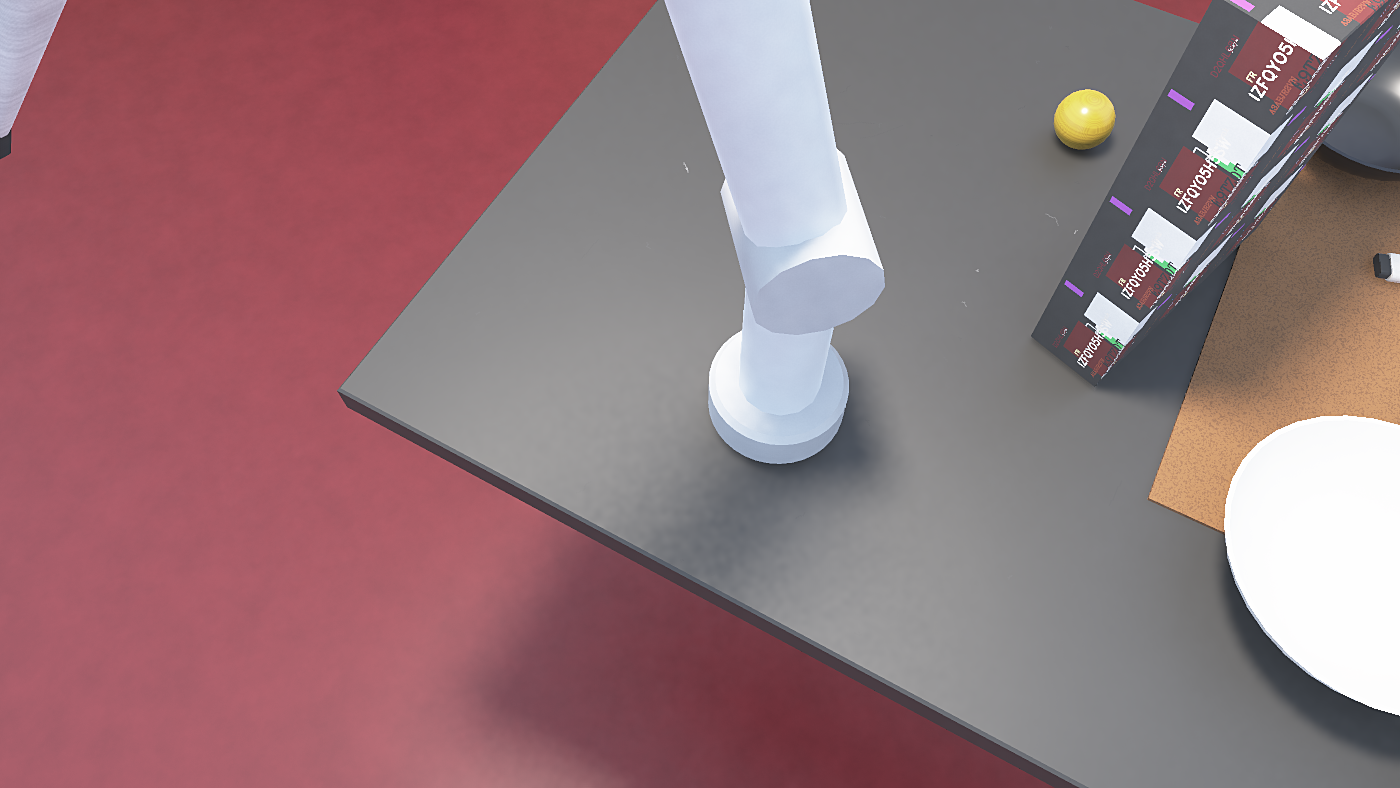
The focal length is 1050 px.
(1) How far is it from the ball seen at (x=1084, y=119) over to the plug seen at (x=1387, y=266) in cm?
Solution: 22.9cm
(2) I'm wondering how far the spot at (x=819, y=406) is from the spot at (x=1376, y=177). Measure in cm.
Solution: 44.5cm
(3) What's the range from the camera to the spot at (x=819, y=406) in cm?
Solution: 64.5cm
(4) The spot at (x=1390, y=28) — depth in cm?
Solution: 52.8cm
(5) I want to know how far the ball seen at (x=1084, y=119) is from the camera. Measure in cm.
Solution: 75.7cm
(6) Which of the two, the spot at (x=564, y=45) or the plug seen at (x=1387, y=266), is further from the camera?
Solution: The spot at (x=564, y=45)
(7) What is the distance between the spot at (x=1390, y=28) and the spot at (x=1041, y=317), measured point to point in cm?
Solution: 24.2cm
